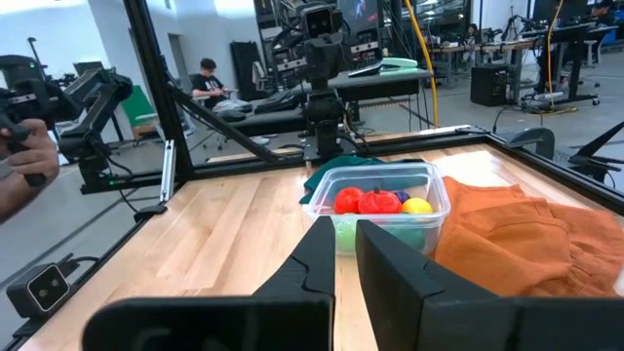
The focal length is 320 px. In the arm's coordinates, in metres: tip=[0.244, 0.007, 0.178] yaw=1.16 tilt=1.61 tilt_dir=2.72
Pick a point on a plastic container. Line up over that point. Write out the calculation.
Plastic container: pixel (345, 243)
Where the gripper would land: below the image
Gap right in the image ≈ 0.014 m
Gap up in the image ≈ 0.253 m
Image right, in the arm's axes = (cos(yaw), sin(yaw)) = (cos(1.16), sin(1.16)) = (0.399, 0.917)
Image up, in the arm's axes = (-sin(yaw), cos(yaw)) = (-0.917, 0.399)
Move = gap right × image right + gap up × image up = 0.014 × (0.399, 0.917) + 0.253 × (-0.917, 0.399) = (-0.226, 0.114) m
New position = tip + move = (0.244, 0.007) + (-0.226, 0.114) = (0.018, 0.121) m
Length of the move = √((-0.226)² + 0.114²) = 0.253 m
Lined up to begin with (within 0.02 m)? 0.253 ≥ 0.02, so no
